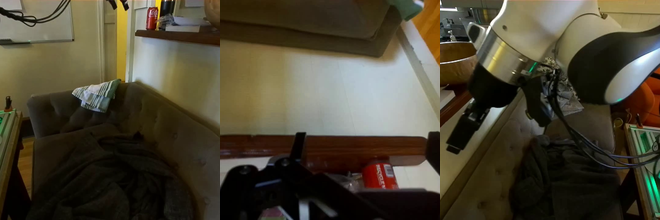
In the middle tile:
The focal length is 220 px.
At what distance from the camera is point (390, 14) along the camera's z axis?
0.637 metres

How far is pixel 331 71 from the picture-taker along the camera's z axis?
0.646 m

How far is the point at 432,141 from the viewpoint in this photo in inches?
6.02

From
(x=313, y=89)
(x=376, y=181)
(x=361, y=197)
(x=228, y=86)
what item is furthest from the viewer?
(x=313, y=89)

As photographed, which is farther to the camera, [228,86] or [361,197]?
[228,86]

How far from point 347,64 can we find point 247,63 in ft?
0.946

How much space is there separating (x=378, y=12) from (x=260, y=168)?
512 millimetres

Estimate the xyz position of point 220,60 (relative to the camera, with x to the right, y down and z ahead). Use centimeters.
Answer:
(-26.9, -12.1, 54.4)

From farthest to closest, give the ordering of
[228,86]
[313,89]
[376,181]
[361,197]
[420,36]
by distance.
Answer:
1. [420,36]
2. [313,89]
3. [228,86]
4. [376,181]
5. [361,197]

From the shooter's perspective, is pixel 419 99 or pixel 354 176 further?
pixel 419 99

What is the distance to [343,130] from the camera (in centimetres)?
52.1

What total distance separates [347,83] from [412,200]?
0.553 meters

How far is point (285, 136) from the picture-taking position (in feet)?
1.290

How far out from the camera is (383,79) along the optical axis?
0.685m

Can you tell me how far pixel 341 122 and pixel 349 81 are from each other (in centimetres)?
15.6

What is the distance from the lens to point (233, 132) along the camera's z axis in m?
0.436

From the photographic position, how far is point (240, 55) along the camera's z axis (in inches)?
22.57

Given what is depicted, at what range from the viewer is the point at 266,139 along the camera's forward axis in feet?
1.238

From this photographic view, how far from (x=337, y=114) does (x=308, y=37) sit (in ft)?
0.850

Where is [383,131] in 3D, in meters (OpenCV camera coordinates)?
(0.131, 0.053, 0.554)

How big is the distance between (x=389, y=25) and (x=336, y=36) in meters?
0.160

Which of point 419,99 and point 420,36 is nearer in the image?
point 419,99

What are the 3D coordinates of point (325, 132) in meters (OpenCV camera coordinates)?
(-0.009, 0.052, 0.501)
